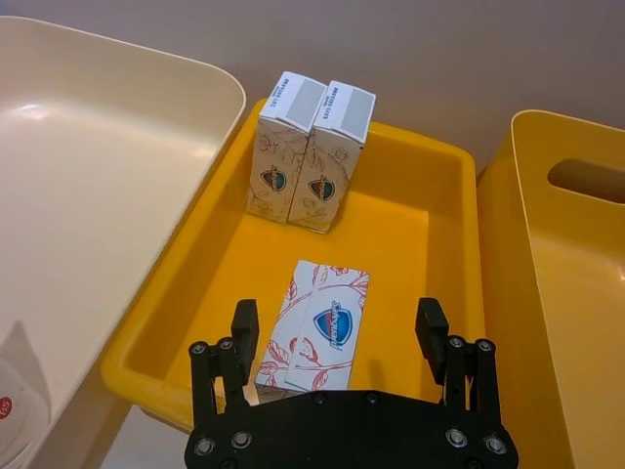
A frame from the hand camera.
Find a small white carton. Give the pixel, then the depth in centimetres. (x=317, y=327), 15.8 cm
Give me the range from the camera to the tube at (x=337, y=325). no tube in this image
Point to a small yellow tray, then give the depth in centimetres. (x=430, y=209), 34.7 cm
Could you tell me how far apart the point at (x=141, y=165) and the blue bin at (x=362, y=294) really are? blue bin not found
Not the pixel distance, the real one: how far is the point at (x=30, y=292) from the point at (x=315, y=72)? approx. 25.7 cm
